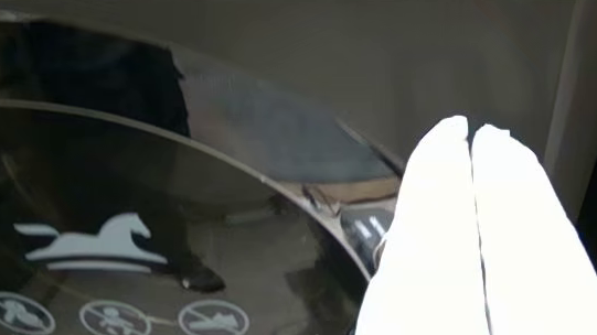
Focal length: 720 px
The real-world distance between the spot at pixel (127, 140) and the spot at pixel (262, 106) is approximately 0.09 m.
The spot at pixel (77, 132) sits 0.43 m from the camera.
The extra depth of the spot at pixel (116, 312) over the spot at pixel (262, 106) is 0.18 m.
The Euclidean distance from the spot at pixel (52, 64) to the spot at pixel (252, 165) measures 0.11 m.
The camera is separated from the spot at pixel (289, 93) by 0.37 m.
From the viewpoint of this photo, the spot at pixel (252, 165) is 0.42 m away.
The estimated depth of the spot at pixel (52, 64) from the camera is 0.38 m.
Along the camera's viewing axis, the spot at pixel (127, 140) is 0.42 m out.
